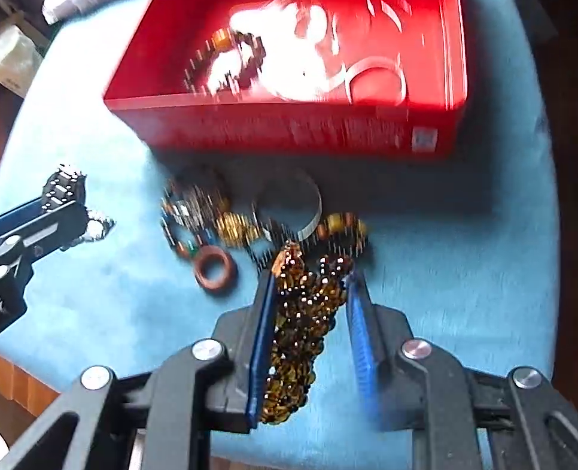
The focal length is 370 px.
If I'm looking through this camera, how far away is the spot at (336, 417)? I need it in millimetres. Approximately 208 millimetres.
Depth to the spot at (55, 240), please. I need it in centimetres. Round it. That's 15 centimetres.
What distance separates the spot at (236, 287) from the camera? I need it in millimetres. Around 246 millimetres.
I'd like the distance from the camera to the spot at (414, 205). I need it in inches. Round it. Close to 9 inches.
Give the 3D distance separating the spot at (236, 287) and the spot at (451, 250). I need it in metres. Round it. About 0.14 metres apart.
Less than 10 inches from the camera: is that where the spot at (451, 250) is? Yes.
